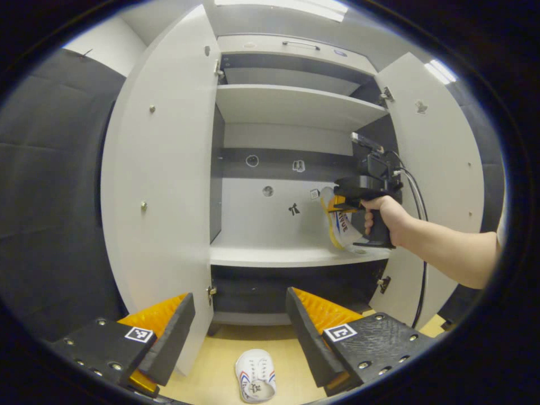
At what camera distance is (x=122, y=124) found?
0.280 feet

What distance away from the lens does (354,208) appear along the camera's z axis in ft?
1.231

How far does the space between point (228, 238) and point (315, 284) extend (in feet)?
1.198

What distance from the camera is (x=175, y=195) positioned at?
20.0 centimetres

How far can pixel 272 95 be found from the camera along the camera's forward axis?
0.408 meters

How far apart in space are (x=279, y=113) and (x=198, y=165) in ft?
1.266

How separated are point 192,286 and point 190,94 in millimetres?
354

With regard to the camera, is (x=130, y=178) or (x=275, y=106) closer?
(x=130, y=178)

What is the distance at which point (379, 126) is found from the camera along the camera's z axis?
1.517ft

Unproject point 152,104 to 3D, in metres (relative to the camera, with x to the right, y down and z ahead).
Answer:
(-0.105, -0.108, 0.119)

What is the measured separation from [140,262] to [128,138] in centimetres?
12.2

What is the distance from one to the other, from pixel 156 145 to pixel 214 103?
276mm

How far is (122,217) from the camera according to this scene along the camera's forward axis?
10.0cm

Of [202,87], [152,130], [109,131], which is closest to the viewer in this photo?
[109,131]

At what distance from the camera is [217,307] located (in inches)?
15.96

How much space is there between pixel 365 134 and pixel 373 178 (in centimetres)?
38.3

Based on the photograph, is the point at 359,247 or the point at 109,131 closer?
the point at 109,131

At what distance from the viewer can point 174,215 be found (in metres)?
0.196

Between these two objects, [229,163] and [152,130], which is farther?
[229,163]

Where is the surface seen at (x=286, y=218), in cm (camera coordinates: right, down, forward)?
(5.8, 6.4, 63.2)

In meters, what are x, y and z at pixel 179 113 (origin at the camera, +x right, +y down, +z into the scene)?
(-0.109, -0.130, 0.180)

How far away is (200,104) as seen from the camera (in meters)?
0.253

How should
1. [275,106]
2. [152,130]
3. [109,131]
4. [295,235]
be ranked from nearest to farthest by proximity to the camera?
[109,131]
[152,130]
[275,106]
[295,235]
